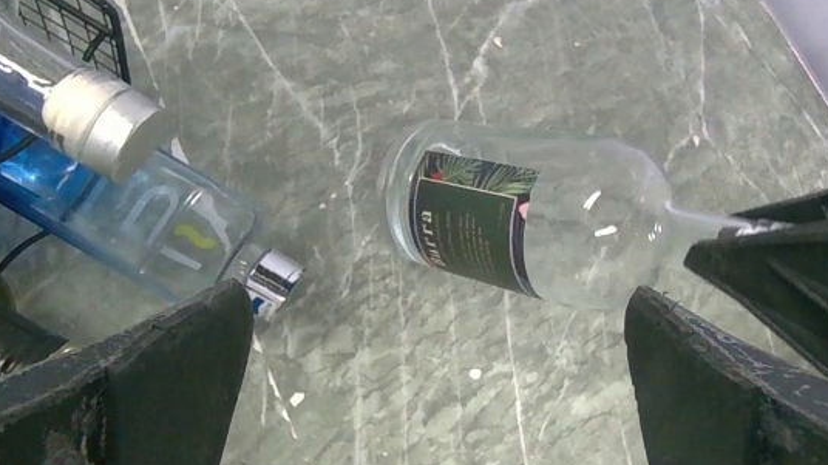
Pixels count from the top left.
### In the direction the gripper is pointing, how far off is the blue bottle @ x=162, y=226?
That'd be 11.8 centimeters.

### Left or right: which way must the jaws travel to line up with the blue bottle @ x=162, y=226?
My answer: left.

